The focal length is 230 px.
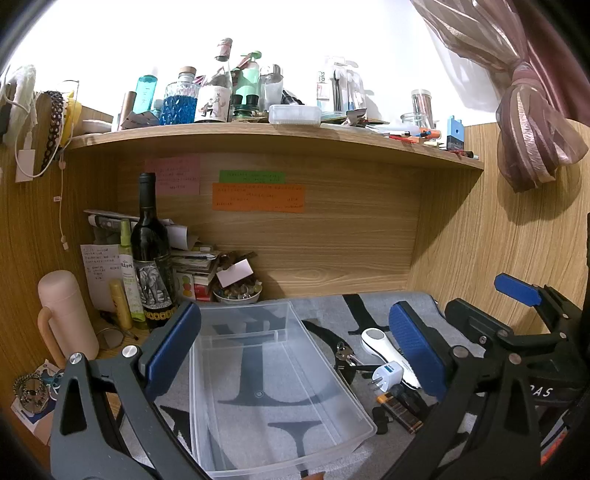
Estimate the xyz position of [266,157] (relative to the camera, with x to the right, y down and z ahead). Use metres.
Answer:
(-0.063, -0.179, 0.477)

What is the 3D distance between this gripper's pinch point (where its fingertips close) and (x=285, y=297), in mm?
453

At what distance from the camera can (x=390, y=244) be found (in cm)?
57.4

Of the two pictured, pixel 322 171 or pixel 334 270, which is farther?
pixel 334 270

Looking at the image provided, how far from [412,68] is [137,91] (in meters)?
0.705

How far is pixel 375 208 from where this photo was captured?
0.542 metres

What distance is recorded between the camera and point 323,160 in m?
0.495

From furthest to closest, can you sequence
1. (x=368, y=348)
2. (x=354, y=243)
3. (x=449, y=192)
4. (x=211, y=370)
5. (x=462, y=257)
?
(x=354, y=243)
(x=449, y=192)
(x=462, y=257)
(x=368, y=348)
(x=211, y=370)

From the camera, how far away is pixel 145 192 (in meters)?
0.294

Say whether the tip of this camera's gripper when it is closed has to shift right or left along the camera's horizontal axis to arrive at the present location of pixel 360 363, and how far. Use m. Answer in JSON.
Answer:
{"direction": "right", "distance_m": 0.110}

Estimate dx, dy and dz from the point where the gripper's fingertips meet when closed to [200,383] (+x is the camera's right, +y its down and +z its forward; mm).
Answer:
(-127, 160, 111)

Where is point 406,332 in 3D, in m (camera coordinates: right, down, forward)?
(0.052, 0.043, 0.089)

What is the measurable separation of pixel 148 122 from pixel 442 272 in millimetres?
672

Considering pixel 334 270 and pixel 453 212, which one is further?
pixel 334 270

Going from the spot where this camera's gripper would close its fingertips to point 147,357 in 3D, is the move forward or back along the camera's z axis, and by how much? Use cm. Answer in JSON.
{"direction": "back", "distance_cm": 6.9}

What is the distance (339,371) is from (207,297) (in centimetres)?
28.9

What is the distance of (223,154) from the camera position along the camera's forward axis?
1.514ft

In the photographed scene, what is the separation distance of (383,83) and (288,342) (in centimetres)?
66.6

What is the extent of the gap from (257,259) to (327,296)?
194 mm

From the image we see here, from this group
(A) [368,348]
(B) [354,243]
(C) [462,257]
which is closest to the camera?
(A) [368,348]

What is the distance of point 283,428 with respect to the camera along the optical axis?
0.204 meters

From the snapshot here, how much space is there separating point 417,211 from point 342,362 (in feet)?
1.462

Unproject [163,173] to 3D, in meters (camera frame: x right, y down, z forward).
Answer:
(-0.307, -0.153, 0.449)

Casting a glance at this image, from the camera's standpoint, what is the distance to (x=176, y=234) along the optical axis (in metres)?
0.370

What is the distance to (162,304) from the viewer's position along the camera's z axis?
326mm

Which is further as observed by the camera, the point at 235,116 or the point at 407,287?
the point at 407,287

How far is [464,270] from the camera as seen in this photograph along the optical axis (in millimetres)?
383
